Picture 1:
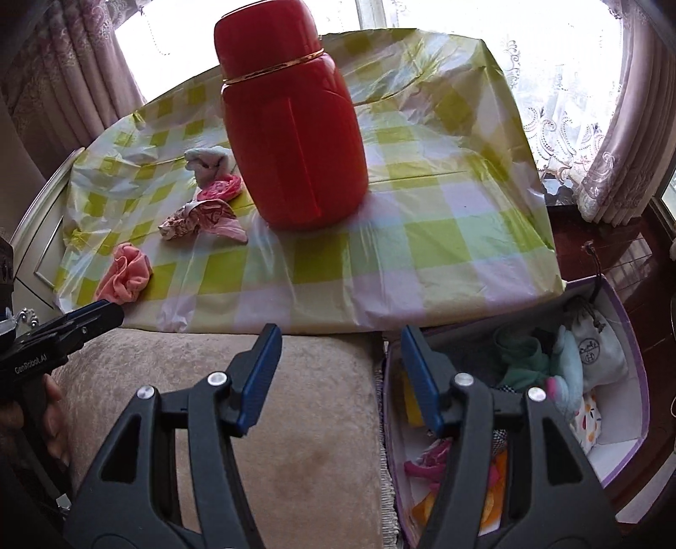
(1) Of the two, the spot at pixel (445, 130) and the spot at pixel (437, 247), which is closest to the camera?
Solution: Should be the spot at pixel (437, 247).
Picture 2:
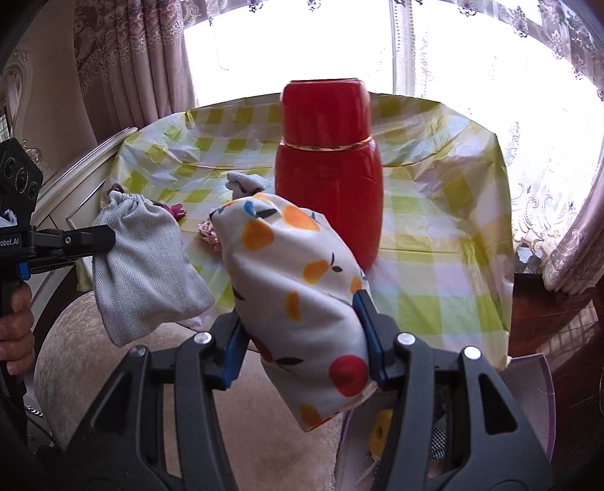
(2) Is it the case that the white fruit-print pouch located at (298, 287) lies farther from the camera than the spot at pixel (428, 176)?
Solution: Nope
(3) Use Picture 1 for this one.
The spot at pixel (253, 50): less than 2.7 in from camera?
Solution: Nope
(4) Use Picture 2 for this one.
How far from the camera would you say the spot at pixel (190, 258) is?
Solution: Maybe 13.8 in.
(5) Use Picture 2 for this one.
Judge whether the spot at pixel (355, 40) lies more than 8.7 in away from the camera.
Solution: Yep
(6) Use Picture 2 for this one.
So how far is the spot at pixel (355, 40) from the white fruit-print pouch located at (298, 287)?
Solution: approx 30.6 in
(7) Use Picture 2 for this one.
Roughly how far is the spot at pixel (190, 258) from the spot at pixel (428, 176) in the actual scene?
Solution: I'd say 18.6 in.
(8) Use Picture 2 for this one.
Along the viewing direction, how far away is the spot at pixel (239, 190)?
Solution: The spot at pixel (239, 190) sits about 16.0 in away.
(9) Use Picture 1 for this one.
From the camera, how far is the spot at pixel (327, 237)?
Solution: 10.6 in from the camera.
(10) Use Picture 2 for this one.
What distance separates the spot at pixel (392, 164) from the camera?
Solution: Around 19.2 in.
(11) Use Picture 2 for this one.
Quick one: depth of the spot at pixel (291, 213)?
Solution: It's about 3.9 in away.
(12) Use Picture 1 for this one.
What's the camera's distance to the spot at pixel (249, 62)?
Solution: The spot at pixel (249, 62) sits about 5.9 in away.
